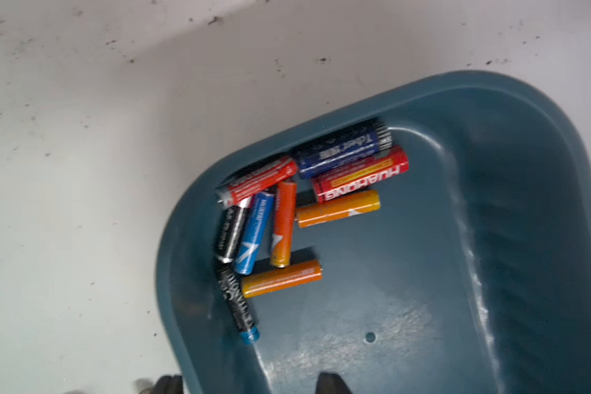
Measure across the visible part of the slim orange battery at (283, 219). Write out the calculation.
Physical size ≈ 4.3 cm
Edges: (279, 267), (287, 180)
Size in the image = √((287 − 279)² + (267 − 180)²) = 87 px
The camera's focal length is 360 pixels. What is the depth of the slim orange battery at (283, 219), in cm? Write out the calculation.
Distance = focal length × physical size ÷ size in the image = 360 × 4.3 ÷ 87 = 17.8 cm
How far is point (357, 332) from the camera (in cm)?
20.4
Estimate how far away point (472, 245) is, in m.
0.194
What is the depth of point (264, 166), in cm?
17.5
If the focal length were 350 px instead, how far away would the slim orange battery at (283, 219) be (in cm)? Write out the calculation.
Distance = focal length × physical size ÷ size in the image = 350 × 4.3 ÷ 87 = 17.3 cm
